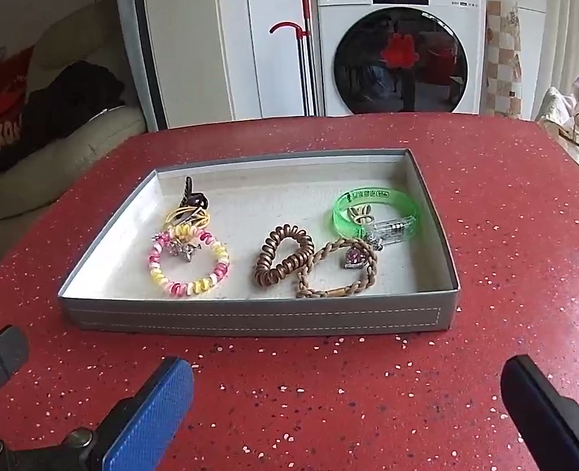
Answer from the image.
The grey tray seen at (261, 317) is how far from the camera?
=> about 22.0 cm
distance camera the red table seen at (564, 266)
=> about 23.7 cm
the depth at the surface at (342, 22)?
=> about 113.8 cm
Guess how far the surface at (426, 40) is from the lens.
=> about 109.9 cm
How far away from the viewer does the surface at (565, 352) sit?
=> about 17.7 cm
whats closer to the camera the surface at (521, 264) or the surface at (227, 226)
=> the surface at (521, 264)
Report the depth value at the surface at (578, 195).
=> about 31.5 cm
